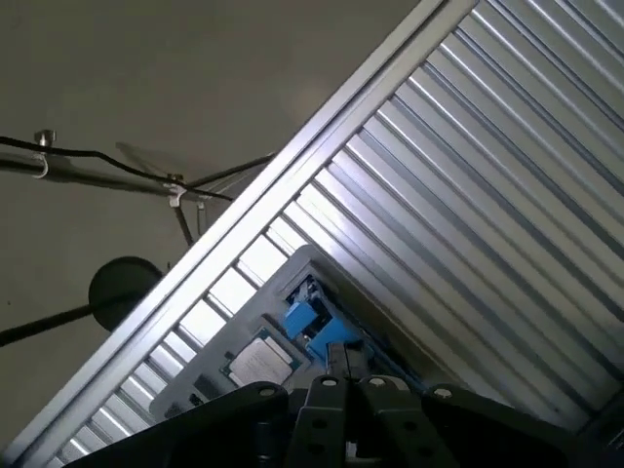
**Question:** Compared to pixel 340,368, how much farther from the lens is pixel 223,259?
**Answer:** 7.8 inches

**Question:** distance from camera to pixel 168,435?
**Answer:** 3.7 inches

**Question:** Is pixel 318,25 nearer to the camera than pixel 433,452, or the other way round?
**Answer:** Pixel 433,452

**Question:** Based on this photo, what's the distance between pixel 41,215 and pixel 223,259?
**Answer:** 41.7 inches

**Question:** What is the Euclidean distance between pixel 340,368 and pixel 433,452?
**Answer:** 2.4 inches

**Question:** Range to pixel 41,215?
**Answer:** 44.1 inches

